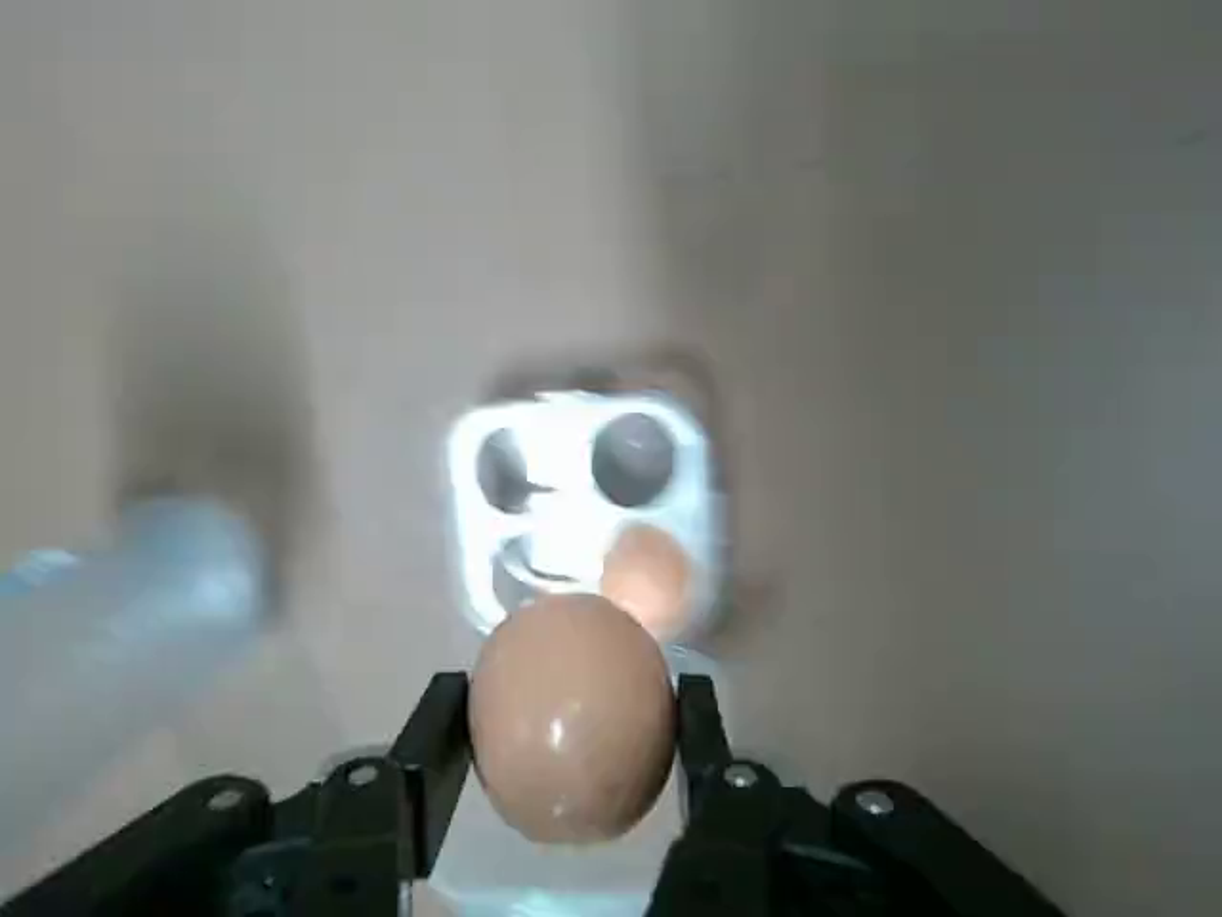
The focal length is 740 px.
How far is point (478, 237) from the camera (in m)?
0.305
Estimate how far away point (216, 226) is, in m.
0.313
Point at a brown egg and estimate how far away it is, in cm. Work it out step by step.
Position in the image: (569, 736)
Endpoints: (571, 595), (571, 843)
Size in the image = 843 - 595 = 248 px
Real size ≈ 4.5 cm
Distance = focal length × real size / size in the image = 740 × 4.5 / 248 = 13.4 cm
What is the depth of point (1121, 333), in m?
0.290
